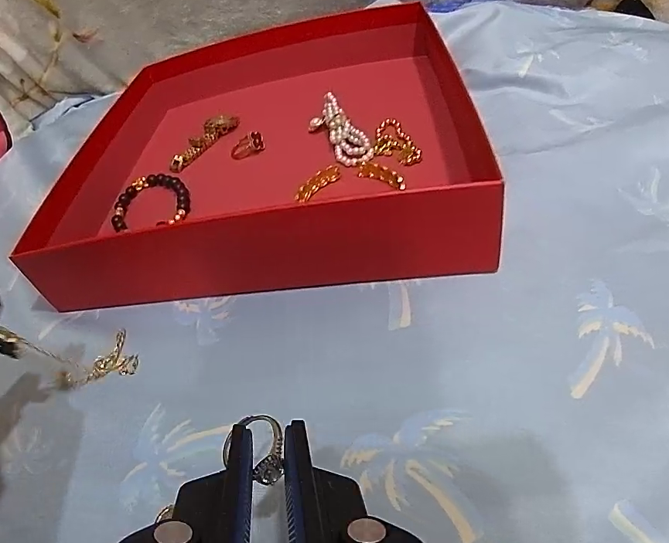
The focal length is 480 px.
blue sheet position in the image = (653,283)
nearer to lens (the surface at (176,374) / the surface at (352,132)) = the surface at (176,374)
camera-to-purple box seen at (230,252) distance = not in the image
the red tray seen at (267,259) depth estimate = 204mm
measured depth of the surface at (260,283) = 215mm
